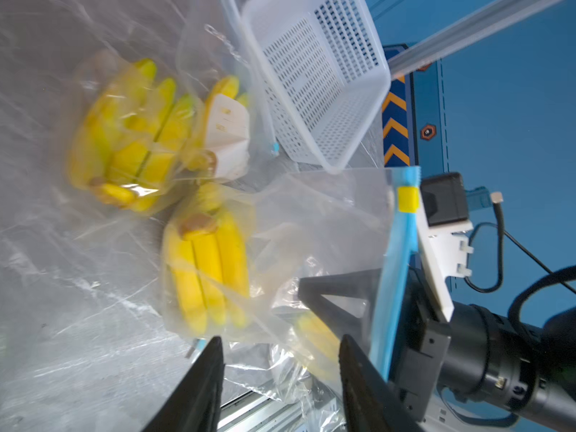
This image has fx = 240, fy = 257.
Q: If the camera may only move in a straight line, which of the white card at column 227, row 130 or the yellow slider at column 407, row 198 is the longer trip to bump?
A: the white card
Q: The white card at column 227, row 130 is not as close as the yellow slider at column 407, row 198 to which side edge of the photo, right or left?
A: right
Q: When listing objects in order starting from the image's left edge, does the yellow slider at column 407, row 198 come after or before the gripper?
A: after
